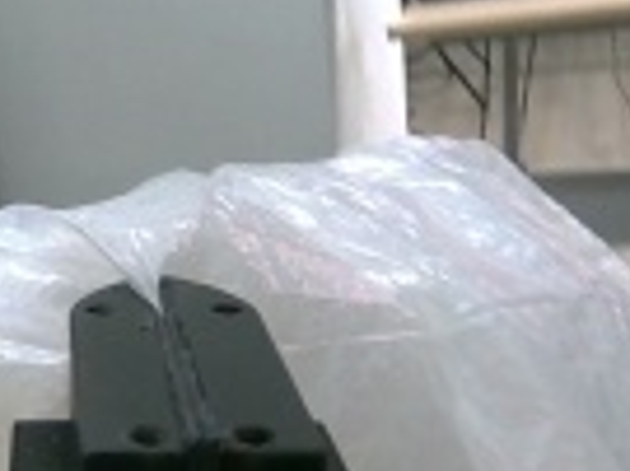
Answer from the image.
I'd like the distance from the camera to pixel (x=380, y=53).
218.4 cm
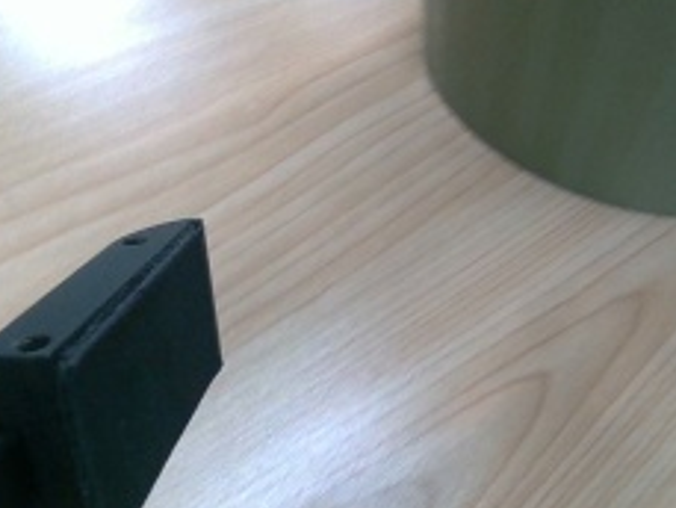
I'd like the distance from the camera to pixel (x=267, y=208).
19.2 cm
